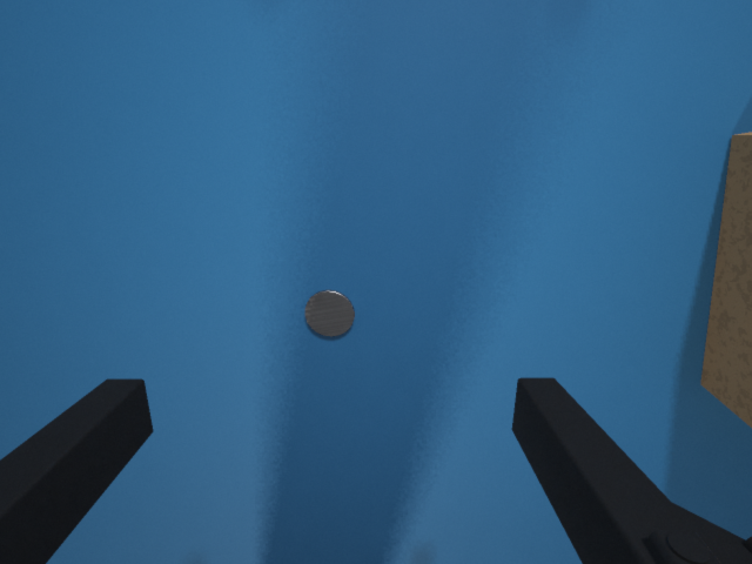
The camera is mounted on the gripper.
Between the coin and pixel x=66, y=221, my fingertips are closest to the coin.
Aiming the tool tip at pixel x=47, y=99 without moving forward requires 121 millimetres to the left and 85 millimetres up.
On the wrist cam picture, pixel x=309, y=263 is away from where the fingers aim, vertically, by 17 millimetres up.
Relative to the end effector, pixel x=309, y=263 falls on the left.
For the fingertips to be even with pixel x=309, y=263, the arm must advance 86 millimetres.
